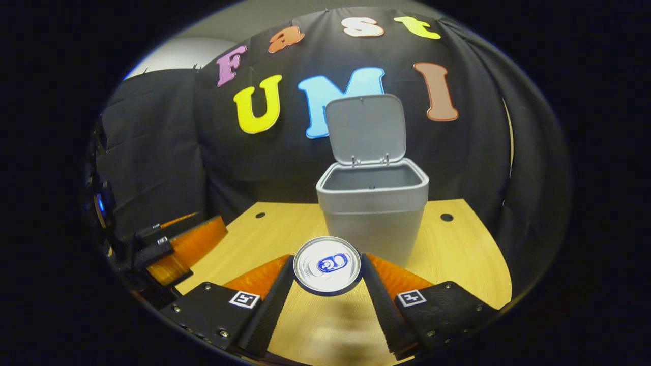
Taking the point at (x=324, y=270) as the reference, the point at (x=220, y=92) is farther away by 51.1 cm.
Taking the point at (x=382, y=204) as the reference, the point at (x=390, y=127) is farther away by 10.9 cm.
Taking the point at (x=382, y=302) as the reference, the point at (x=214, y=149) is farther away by 72.1 cm.
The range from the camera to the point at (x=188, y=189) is 82.7 cm.
